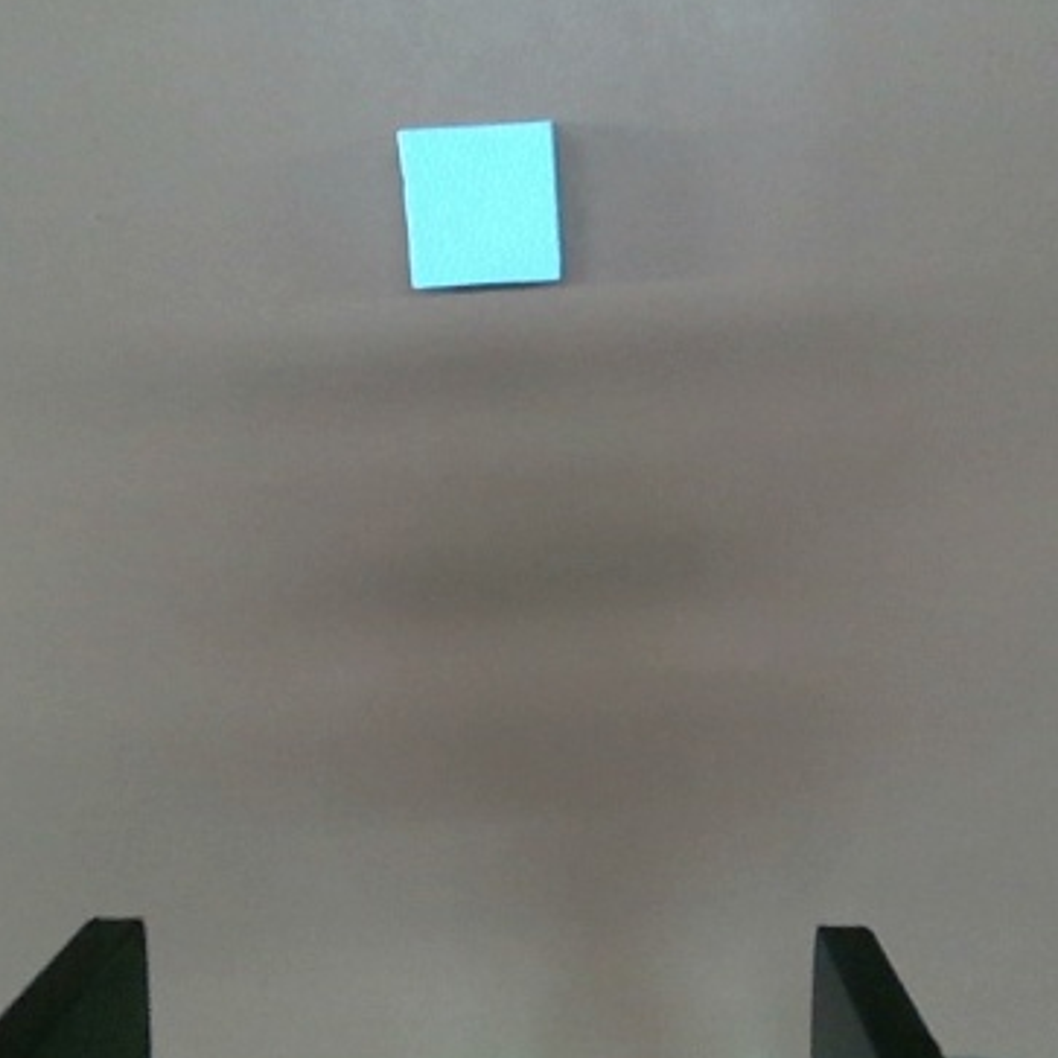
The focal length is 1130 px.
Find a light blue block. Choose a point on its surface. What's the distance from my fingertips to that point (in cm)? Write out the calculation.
Where the fingertips would meet: pixel (486, 946), depth ≈ 16.4 cm
Light blue block: pixel (479, 185), depth ≈ 44.1 cm
Forward = object depth - fingertip depth = 44.1 - 16.4 = 27.7 cm
Right of the fingertips ≈ -2.0 cm
Down from the fingertips ≈ -19.3 cm
Straight-line distance = √(forward² + right² + down²) = √(27.7² + (-2.0)² + (-19.3)²) = 33.8 cm
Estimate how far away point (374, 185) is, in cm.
49.6
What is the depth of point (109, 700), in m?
0.583
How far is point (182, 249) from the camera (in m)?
0.505
